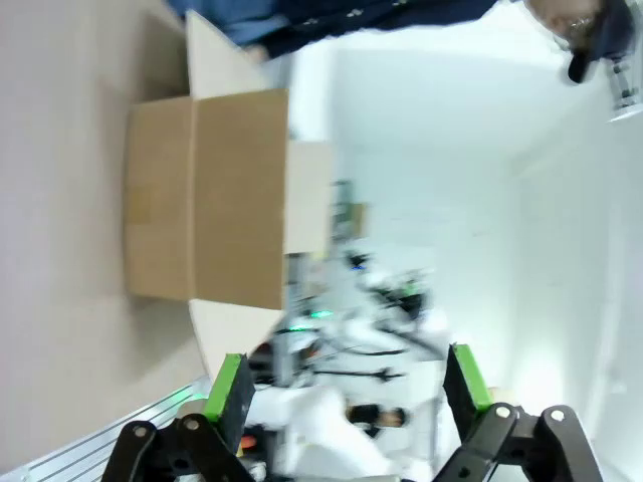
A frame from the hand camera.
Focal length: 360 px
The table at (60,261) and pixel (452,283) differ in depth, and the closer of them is the table at (60,261).
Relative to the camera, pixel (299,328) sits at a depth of 213 cm.
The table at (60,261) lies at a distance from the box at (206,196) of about 18 cm.
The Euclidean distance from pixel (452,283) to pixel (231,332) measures 287 cm.
